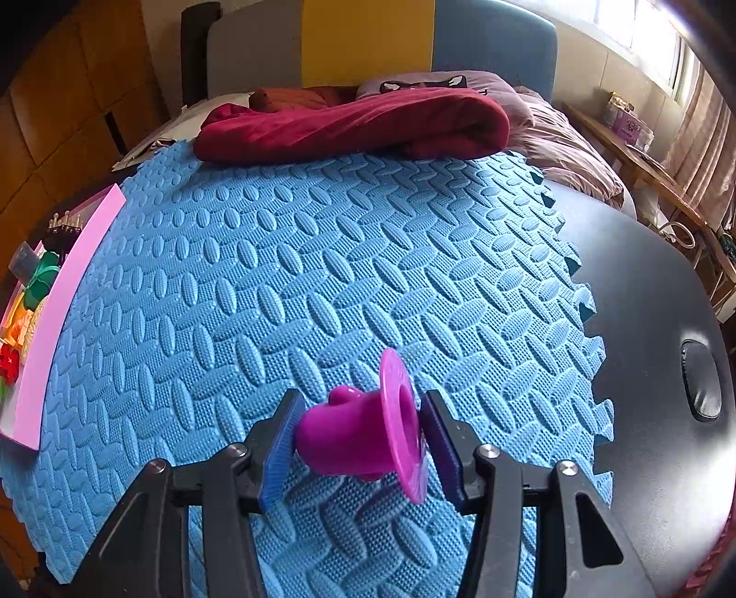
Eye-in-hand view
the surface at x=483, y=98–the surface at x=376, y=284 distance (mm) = 194
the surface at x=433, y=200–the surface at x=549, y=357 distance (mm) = 145
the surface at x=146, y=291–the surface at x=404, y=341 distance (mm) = 184
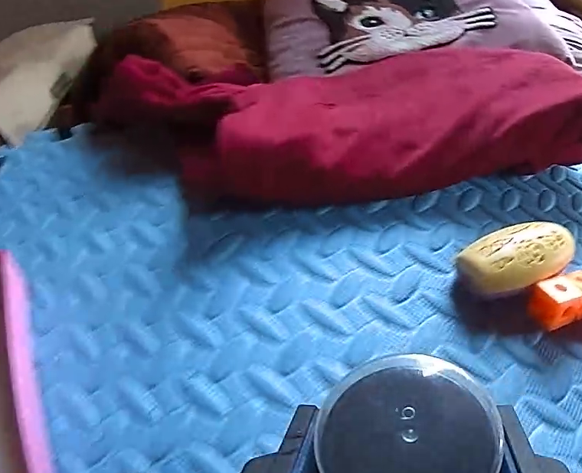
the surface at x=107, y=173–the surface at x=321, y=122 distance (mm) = 153
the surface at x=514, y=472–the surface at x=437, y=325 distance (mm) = 150
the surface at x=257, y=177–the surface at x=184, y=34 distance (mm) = 328
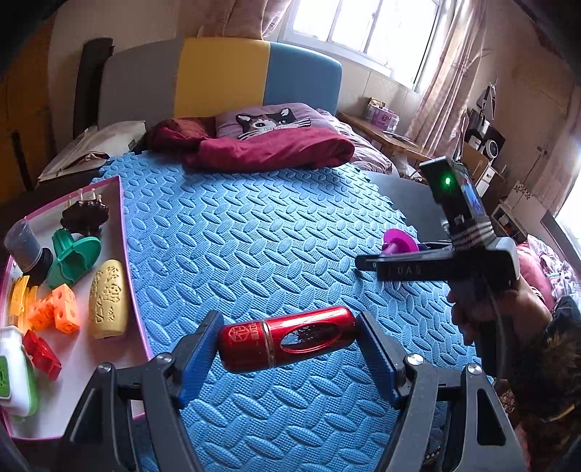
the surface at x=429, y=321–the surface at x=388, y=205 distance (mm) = 253
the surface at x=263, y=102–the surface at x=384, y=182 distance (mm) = 645
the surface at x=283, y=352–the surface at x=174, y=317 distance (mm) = 117
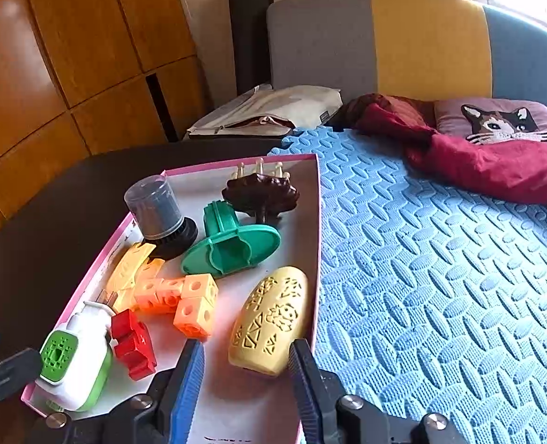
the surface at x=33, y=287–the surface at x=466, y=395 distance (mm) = 489
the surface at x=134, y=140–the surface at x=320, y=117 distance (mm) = 781
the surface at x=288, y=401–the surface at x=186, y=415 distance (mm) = 86
